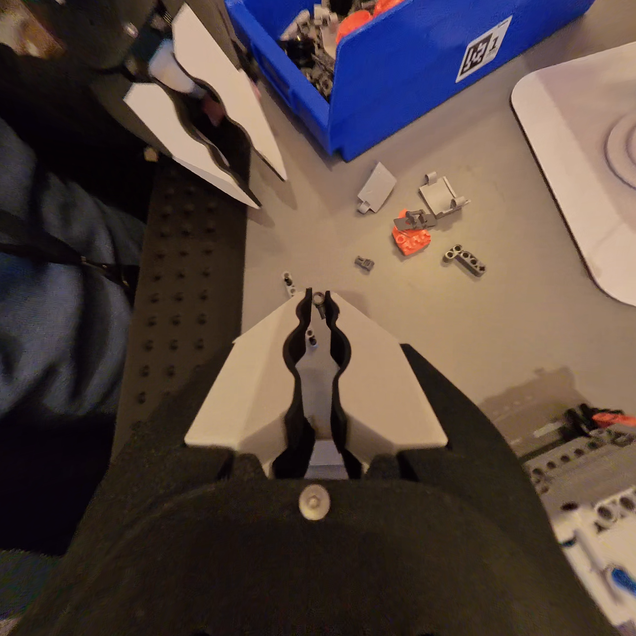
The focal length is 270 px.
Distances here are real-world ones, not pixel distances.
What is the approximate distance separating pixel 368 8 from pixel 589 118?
0.23 meters

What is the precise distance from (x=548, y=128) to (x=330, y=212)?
0.20 meters

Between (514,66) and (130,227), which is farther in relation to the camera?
(130,227)

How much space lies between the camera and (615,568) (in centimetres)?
8.6

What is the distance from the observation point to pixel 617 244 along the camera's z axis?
0.20 meters

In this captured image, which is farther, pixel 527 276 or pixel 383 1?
pixel 383 1

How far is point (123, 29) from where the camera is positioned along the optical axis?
158 millimetres

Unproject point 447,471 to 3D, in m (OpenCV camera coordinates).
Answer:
(0.028, 0.033, 0.058)

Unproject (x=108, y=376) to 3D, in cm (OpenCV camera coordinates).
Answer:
(-19.7, 5.5, 25.1)

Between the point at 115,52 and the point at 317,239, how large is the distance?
173 millimetres

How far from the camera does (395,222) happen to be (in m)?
0.22

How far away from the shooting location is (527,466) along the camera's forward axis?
0.480 ft

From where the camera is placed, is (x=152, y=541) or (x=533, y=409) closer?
(x=152, y=541)

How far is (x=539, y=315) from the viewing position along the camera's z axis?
198mm

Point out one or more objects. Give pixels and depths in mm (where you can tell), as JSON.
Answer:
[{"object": "small dark grey pin", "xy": [320, 303]}, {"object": "grey table", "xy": [430, 337], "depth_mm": 208}, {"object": "dark grey L-shaped beam", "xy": [464, 260], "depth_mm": 209}, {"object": "black studded mat", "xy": [179, 275], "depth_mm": 238}, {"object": "small grey connector", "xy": [364, 263], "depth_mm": 227}]

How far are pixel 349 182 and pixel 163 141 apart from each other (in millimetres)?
154

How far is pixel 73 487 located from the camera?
224 mm

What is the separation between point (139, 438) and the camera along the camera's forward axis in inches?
2.51
